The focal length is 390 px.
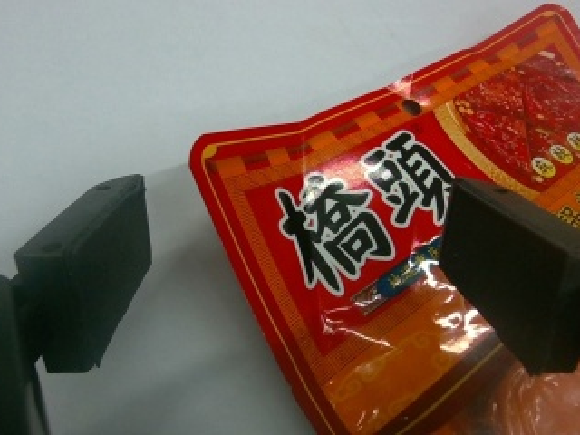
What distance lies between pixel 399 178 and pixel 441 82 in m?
0.053

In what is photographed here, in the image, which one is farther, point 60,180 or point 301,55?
point 301,55

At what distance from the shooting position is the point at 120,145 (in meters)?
0.116

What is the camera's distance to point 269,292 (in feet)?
0.321

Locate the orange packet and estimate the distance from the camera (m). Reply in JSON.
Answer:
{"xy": [419, 272], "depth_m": 0.111}

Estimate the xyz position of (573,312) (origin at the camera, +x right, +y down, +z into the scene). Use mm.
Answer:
(50, 17, 72)

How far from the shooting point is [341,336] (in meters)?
0.098

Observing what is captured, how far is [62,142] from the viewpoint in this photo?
112 millimetres

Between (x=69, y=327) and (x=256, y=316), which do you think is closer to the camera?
(x=69, y=327)

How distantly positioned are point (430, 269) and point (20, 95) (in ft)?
0.438

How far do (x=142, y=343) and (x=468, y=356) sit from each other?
79 mm

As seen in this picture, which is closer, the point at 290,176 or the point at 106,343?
the point at 106,343

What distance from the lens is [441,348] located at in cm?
9.8

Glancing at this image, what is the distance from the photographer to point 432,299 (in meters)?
0.103

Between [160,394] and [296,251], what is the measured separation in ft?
0.156

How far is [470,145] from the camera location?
139 mm

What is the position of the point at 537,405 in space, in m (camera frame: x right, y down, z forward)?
(0.058, 0.044, 0.095)

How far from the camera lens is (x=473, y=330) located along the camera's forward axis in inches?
3.88
